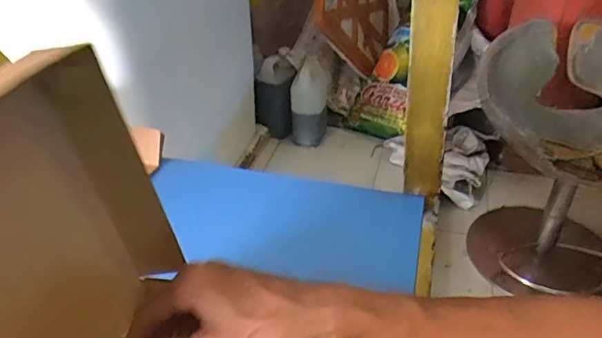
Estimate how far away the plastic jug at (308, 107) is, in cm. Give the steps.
Edge pixels: (313, 56), (305, 146)
Real size ≈ 34.5 cm
Size in pixels = sqrt((313 - 305)^2 + (146 - 56)^2) = 90 px
Focal length ≈ 490 px
Depth = focal length * real size / size in pixels = 490 * 34.5 / 90 = 187.8 cm
